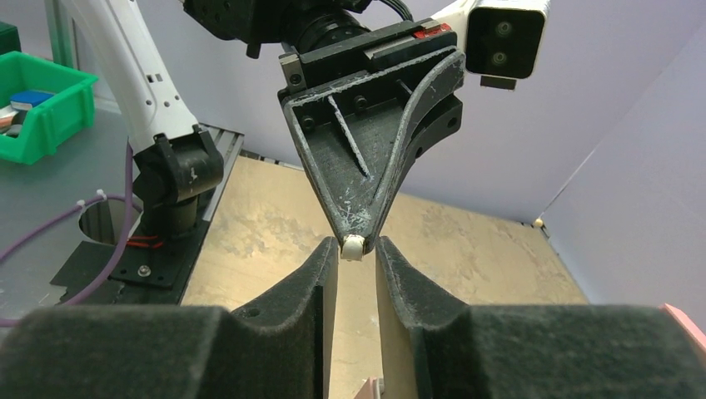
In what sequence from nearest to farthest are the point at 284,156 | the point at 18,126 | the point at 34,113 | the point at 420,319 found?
the point at 420,319, the point at 34,113, the point at 18,126, the point at 284,156

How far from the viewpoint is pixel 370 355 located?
0.451 meters

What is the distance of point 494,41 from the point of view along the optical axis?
21.2cm

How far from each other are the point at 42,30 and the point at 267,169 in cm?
43.3

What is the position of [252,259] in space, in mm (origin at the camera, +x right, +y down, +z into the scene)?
(-150, 76, 507)

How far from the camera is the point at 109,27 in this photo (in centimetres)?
35.4

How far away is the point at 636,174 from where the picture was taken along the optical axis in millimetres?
699

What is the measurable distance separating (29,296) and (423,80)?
1.442ft

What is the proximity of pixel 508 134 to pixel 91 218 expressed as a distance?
2.446 ft

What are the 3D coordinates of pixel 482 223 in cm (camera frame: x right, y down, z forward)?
(27.0, 3.9, 79.6)

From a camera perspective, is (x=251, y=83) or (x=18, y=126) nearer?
(x=18, y=126)

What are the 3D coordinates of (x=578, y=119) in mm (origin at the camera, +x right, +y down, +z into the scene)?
(459, -182, 753)

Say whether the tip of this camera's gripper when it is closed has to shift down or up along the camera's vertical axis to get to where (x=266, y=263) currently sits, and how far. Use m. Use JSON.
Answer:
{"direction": "down", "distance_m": 0.066}

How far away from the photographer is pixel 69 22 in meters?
0.566

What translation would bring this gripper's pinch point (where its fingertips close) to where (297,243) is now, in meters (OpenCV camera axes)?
(-0.094, 0.044, 0.410)

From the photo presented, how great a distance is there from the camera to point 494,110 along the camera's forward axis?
28.71 inches

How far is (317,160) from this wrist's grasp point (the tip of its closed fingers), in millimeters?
49

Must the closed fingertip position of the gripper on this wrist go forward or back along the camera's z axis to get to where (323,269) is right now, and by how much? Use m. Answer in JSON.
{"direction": "back", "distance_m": 0.046}

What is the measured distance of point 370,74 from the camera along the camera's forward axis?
189 mm

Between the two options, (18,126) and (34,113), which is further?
(18,126)

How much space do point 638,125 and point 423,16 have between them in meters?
0.491

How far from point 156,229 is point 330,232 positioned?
0.258m

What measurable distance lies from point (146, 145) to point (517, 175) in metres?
0.742

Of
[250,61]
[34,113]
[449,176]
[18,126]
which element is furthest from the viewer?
[449,176]

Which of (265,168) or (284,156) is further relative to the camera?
(284,156)

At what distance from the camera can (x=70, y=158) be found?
0.524 meters

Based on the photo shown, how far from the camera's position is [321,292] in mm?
89
